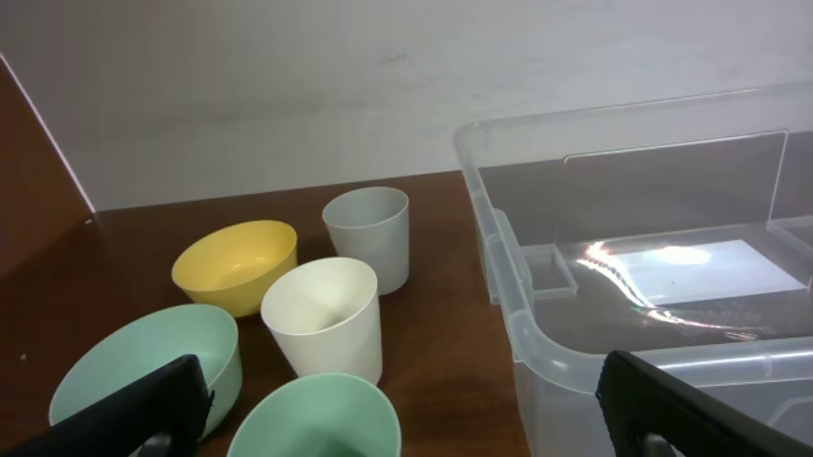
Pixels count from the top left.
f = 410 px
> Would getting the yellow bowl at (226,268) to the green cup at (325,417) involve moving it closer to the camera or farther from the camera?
closer
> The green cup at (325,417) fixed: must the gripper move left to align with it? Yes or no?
yes
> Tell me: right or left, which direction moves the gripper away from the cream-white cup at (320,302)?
right
